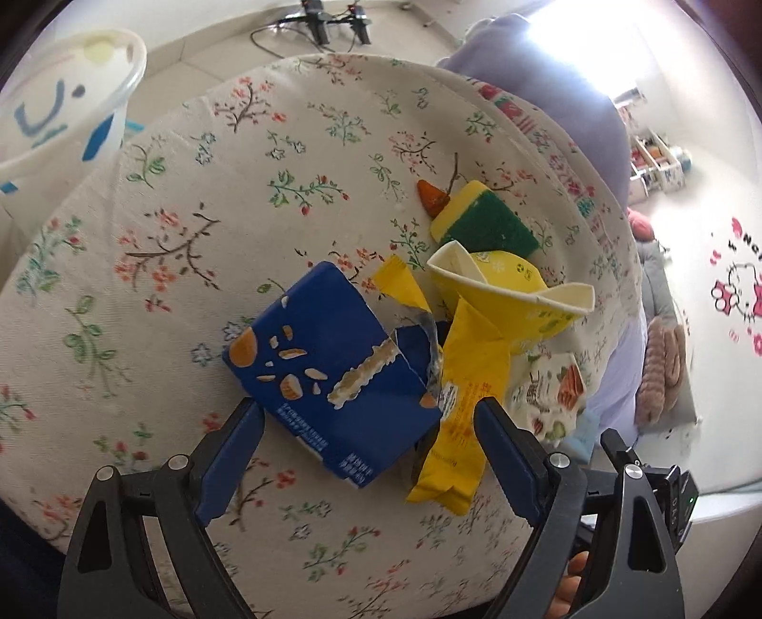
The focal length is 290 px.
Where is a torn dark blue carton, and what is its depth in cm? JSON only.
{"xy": [329, 372], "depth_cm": 11.2}
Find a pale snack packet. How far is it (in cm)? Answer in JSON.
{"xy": [552, 395], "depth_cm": 18.3}
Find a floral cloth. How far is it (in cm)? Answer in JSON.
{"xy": [248, 157], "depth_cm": 13.5}
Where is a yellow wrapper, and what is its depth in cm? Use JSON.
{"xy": [464, 395], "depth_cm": 15.7}
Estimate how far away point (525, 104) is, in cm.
18.6
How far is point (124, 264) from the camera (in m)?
0.091
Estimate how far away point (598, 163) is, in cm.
19.1
